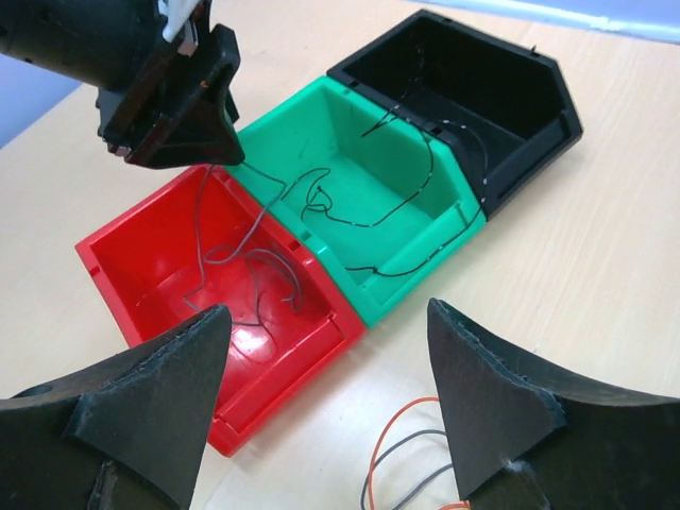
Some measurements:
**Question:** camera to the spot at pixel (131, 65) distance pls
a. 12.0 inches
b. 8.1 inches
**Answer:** b

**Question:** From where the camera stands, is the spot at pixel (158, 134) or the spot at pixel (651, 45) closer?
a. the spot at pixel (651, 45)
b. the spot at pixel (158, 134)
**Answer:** b

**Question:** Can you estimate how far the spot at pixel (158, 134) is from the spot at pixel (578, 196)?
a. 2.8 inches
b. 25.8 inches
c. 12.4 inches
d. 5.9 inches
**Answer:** c

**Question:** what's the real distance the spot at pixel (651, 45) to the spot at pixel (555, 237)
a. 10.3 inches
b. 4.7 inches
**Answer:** a

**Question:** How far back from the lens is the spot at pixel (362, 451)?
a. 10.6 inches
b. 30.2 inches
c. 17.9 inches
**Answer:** a

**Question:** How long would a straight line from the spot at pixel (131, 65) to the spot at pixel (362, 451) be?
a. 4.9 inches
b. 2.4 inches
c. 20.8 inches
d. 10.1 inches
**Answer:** d

